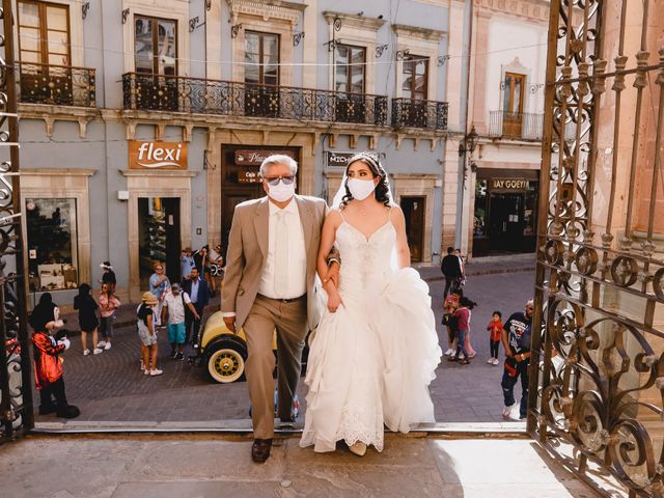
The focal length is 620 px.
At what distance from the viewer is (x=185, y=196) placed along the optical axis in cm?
1612

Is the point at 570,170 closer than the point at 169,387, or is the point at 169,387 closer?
the point at 570,170

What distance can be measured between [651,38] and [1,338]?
4.53 meters

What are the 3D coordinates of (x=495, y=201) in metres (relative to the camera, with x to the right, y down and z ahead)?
(5.95, -1.72, 22.42)

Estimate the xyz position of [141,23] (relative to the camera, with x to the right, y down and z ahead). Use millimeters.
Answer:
(-4654, -5516, 15062)

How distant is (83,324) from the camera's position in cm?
1072

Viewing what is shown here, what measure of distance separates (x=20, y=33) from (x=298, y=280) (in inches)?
498

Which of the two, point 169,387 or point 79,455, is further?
point 169,387

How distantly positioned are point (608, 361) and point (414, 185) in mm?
17581

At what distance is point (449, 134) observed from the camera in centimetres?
2064

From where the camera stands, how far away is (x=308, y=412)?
3686mm

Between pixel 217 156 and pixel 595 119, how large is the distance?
45.6 feet

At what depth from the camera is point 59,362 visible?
7559 mm

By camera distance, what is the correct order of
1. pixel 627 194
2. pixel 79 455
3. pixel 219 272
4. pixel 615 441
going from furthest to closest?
pixel 219 272 → pixel 627 194 → pixel 79 455 → pixel 615 441

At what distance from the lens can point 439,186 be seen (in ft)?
68.3

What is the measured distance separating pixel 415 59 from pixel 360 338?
17.5m

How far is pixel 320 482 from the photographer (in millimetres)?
3324

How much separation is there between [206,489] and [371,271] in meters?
1.57

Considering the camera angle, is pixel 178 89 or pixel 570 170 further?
pixel 178 89

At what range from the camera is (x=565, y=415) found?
352 cm

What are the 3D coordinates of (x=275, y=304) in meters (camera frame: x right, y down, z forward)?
(-0.36, 0.35, 3.87)

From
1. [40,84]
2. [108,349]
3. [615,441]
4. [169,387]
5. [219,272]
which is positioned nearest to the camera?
[615,441]

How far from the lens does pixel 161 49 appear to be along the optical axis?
604 inches
